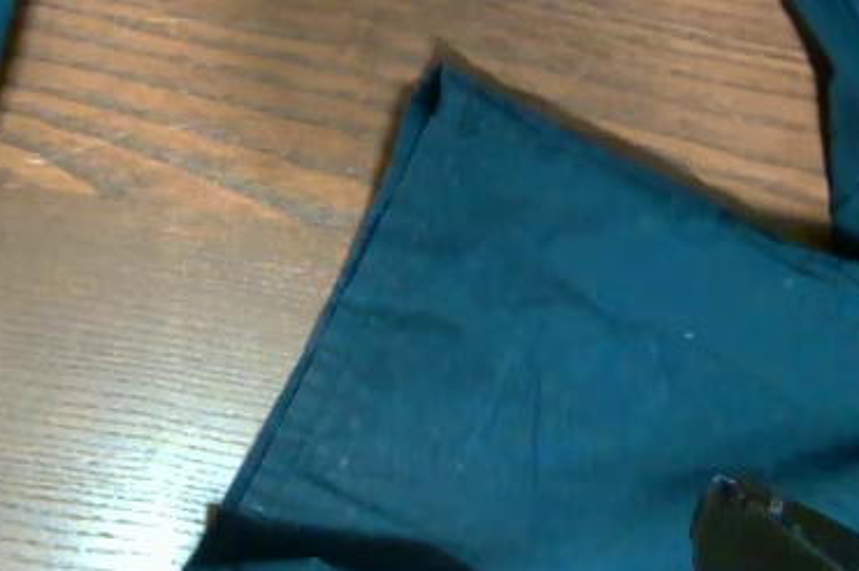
From the fingertips, the distance to the navy garment located at (x=586, y=347) comes to 21.7 centimeters.
